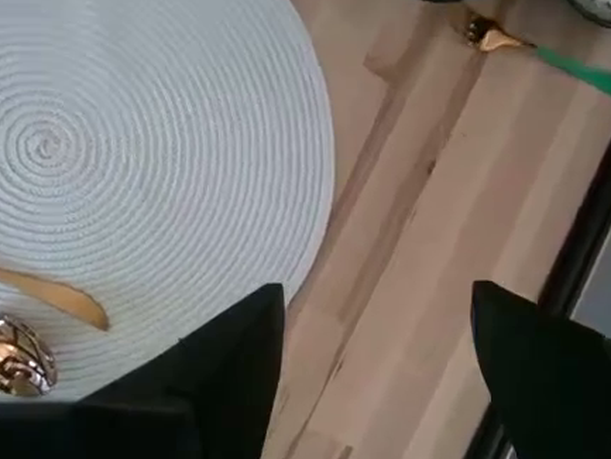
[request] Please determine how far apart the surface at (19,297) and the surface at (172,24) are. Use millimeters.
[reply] Somewhere around 196 millimeters.
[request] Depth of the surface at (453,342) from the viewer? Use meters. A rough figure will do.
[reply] That's 0.36 meters.
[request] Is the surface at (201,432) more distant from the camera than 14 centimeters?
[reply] No
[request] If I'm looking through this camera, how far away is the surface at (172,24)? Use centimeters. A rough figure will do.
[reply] I'd say 30 centimeters.
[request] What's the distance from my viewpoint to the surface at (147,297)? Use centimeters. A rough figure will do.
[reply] Estimated at 31 centimeters.
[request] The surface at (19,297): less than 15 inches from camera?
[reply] Yes
